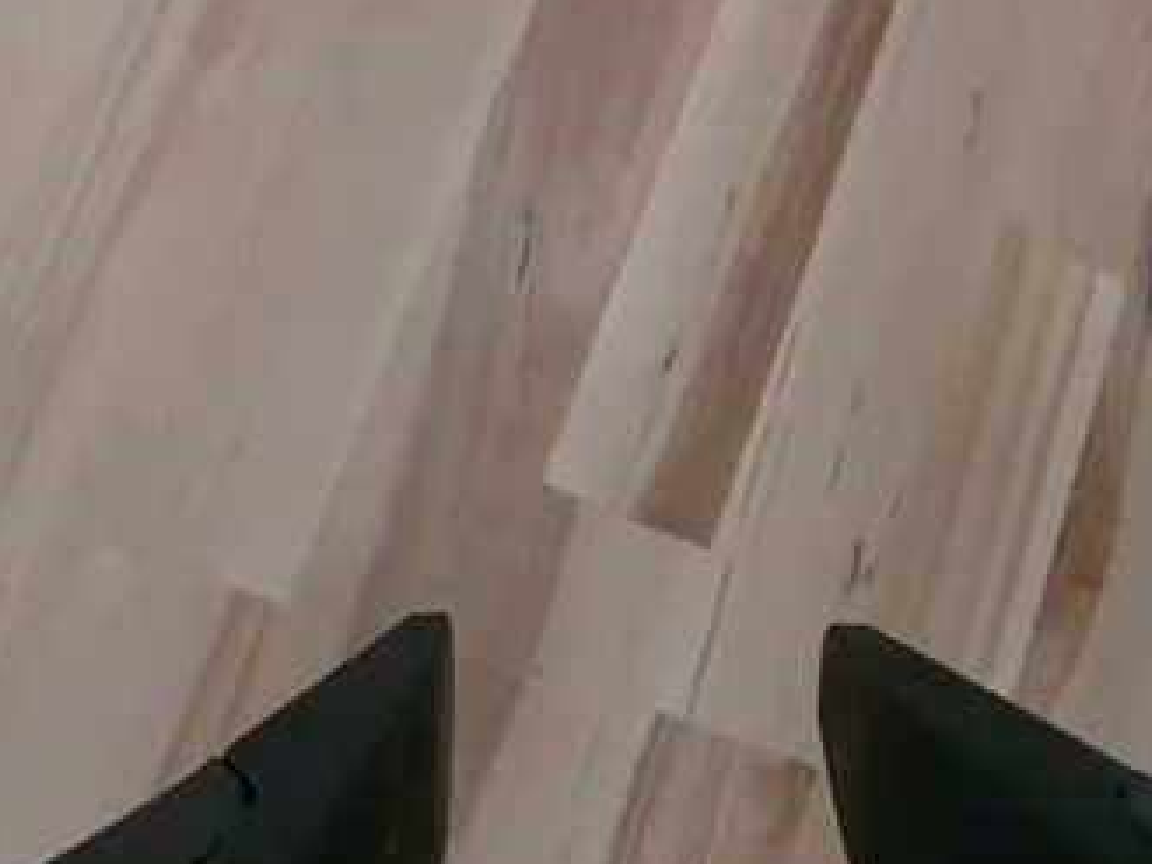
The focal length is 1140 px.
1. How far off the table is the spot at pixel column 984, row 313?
around 0 centimeters
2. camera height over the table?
around 26 centimeters
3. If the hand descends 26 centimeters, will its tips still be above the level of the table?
no
